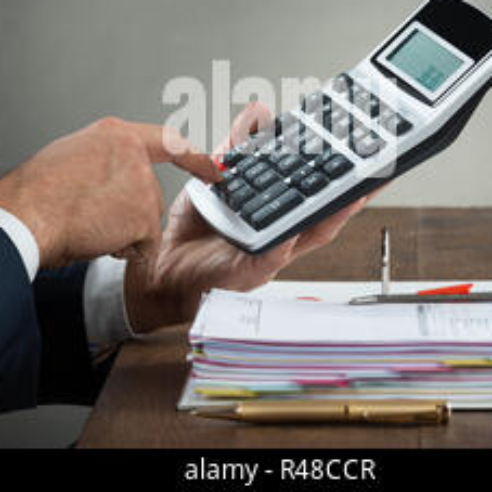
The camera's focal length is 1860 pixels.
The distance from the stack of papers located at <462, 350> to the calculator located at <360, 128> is 205 mm.
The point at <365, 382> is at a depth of 1001 mm.
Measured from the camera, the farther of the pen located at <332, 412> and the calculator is the calculator.
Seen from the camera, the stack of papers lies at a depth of 999 mm.
